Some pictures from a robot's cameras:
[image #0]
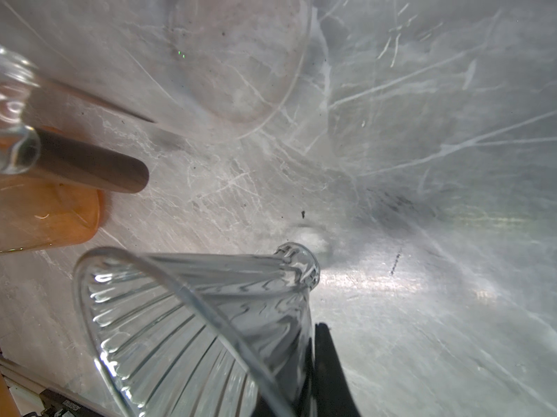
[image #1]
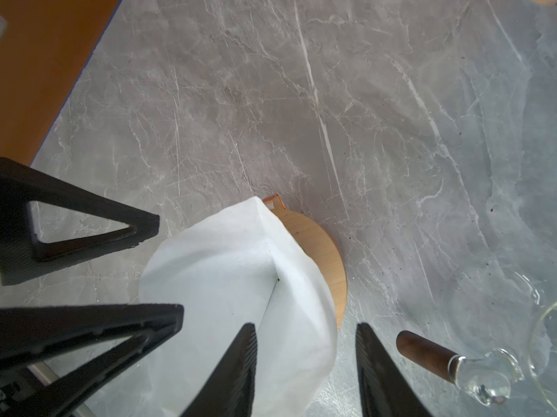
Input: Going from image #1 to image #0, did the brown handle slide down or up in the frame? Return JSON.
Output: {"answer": "up"}
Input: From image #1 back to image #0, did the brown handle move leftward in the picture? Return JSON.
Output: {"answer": "yes"}
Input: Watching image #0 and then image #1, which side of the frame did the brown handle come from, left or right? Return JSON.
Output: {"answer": "left"}
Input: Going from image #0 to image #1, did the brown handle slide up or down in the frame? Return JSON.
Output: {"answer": "down"}
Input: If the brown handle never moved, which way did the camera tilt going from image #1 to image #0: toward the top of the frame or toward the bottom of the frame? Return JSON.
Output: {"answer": "toward the bottom of the frame"}
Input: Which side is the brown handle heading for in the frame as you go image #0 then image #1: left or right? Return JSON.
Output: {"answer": "right"}
